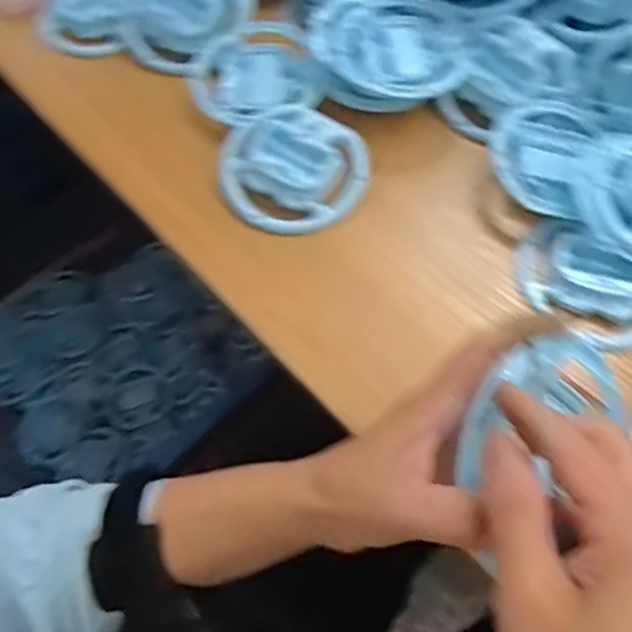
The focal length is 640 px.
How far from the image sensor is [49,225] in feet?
3.834

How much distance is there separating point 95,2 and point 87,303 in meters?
0.688

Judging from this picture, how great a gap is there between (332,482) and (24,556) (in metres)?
0.144

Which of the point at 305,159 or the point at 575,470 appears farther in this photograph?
the point at 305,159

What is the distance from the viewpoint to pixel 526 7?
48.4 cm

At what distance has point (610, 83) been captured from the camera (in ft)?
1.465

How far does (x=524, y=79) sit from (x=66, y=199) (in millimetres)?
905

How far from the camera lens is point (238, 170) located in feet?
1.525

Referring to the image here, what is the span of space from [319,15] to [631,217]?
0.937 ft

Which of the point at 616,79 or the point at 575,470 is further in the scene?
the point at 616,79

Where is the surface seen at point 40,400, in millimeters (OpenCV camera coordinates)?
(-440, 128, 1098)

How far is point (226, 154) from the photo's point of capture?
0.474 meters

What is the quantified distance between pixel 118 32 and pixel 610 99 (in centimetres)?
41.5

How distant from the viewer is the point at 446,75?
44.9 centimetres

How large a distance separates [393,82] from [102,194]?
83.8 centimetres

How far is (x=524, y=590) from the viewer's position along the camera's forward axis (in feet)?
0.670

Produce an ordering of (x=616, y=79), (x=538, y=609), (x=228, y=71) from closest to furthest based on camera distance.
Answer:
(x=538, y=609)
(x=616, y=79)
(x=228, y=71)

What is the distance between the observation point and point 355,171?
45.8cm

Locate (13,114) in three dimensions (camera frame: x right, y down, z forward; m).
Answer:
(-0.456, -0.311, 0.979)

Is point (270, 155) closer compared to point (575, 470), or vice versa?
point (575, 470)

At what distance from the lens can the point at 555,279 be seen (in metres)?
0.415

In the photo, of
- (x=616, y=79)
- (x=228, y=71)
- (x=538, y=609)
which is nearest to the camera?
(x=538, y=609)

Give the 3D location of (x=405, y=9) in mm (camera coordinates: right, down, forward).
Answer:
(72, -248, 483)
